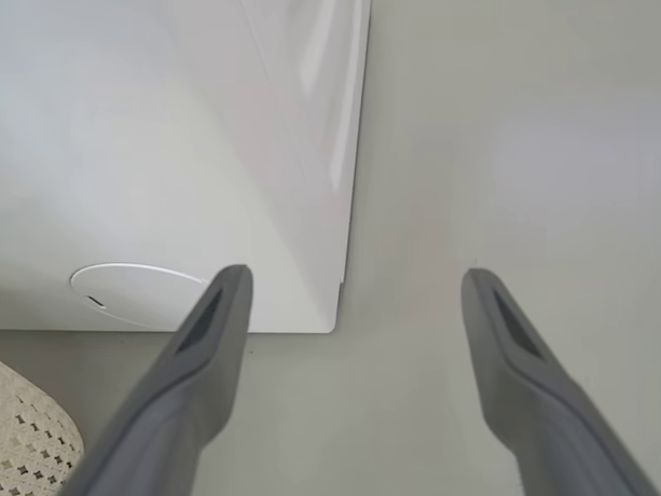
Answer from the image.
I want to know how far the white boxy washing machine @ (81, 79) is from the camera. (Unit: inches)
Looks like 6.8 in.
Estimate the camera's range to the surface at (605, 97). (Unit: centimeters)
Maybe 44.7 cm.
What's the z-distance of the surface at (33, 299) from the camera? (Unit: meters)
Its depth is about 0.337 m.
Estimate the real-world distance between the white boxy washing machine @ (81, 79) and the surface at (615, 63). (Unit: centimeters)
About 47.1 cm.
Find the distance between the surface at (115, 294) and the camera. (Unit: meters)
The depth is 0.319 m.
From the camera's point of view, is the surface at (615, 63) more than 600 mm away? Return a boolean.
false
